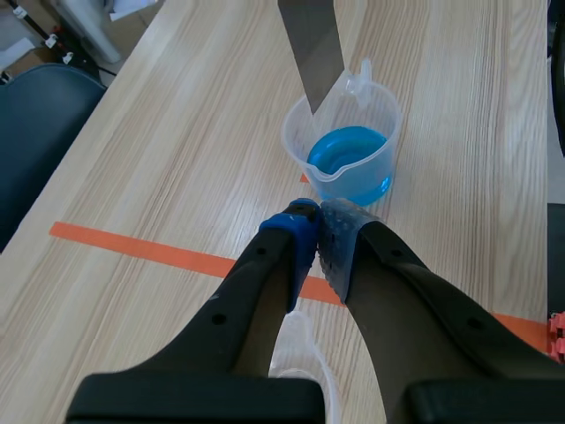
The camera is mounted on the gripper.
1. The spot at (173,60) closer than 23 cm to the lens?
no
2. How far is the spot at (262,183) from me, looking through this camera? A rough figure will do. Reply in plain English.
About 38 cm.
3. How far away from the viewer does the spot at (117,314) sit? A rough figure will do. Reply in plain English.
35 cm from the camera.
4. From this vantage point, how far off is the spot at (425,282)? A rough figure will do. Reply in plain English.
Close to 8 cm.
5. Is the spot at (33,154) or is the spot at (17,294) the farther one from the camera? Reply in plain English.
The spot at (33,154), I'd say.
